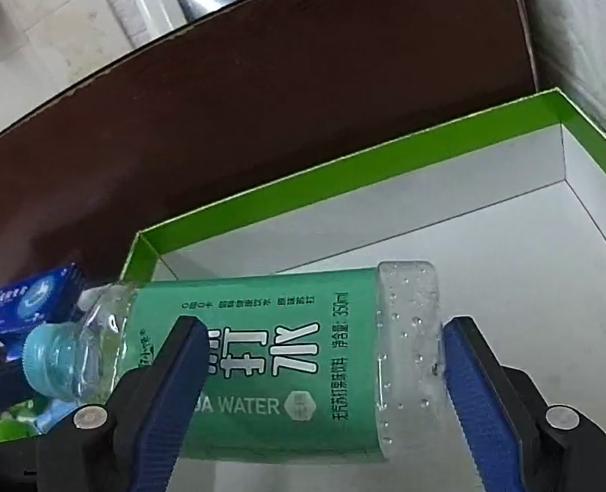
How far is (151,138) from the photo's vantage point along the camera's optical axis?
27.2cm

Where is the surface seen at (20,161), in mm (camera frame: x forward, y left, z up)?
(288, 201, 55)

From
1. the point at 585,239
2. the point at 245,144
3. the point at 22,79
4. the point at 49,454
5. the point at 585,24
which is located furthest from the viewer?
the point at 22,79

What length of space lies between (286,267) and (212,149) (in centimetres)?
9.2

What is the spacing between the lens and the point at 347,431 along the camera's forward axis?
0.377ft

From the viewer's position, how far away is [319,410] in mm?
115

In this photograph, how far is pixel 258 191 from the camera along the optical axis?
10.77 inches

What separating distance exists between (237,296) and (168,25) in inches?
8.24

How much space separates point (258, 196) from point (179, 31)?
106 millimetres

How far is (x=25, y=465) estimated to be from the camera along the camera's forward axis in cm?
6.9

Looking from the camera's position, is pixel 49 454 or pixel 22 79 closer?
pixel 49 454

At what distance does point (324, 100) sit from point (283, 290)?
153 mm

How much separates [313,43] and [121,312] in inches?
6.49

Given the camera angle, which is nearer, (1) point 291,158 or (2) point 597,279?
(2) point 597,279

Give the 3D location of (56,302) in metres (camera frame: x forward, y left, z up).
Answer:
(0.276, 0.160, -0.040)

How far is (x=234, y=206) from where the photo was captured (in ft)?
0.923

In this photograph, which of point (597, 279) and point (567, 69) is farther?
point (567, 69)

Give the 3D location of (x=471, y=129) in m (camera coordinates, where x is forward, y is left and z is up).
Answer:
(0.243, -0.093, 0.063)

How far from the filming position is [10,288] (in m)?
0.322

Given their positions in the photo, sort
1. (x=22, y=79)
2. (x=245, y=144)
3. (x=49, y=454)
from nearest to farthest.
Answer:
(x=49, y=454), (x=245, y=144), (x=22, y=79)

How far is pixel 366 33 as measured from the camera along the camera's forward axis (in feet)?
0.736

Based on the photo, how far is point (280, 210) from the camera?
28.3 cm

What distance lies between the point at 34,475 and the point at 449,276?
9.12 inches
